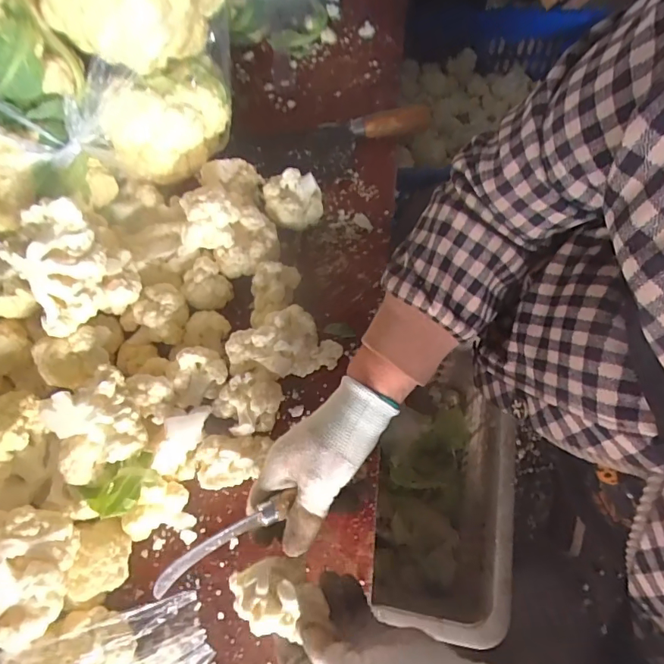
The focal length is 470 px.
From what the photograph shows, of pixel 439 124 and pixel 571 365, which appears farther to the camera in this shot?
pixel 439 124

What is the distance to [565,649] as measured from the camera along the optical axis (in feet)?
2.23

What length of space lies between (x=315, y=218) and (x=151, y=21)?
0.25 meters

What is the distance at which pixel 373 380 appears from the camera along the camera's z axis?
1.182ft

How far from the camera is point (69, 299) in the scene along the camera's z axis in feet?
1.33

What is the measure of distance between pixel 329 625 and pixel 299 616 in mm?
22

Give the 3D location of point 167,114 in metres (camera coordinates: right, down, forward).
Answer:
(-0.175, -0.231, 0.499)

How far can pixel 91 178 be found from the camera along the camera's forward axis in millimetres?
501

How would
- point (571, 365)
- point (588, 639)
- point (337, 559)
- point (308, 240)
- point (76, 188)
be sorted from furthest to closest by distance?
point (588, 639) > point (308, 240) > point (76, 188) > point (337, 559) > point (571, 365)

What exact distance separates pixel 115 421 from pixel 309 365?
0.609ft

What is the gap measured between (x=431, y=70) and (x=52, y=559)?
3.079ft

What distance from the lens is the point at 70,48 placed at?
46.3cm

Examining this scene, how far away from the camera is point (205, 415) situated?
42.8 centimetres

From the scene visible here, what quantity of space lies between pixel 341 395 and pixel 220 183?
0.31 m

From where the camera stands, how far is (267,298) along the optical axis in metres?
0.49

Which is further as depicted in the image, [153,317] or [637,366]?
[153,317]

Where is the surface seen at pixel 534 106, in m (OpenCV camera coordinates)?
(0.125, -0.139, 0.290)

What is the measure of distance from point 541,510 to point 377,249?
1.688 ft

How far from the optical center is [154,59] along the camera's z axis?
1.524 ft

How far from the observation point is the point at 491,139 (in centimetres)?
34.6

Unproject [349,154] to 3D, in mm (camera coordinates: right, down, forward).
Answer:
(23, -231, 610)

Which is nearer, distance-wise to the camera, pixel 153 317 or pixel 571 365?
pixel 571 365

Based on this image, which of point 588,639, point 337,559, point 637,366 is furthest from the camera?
point 588,639
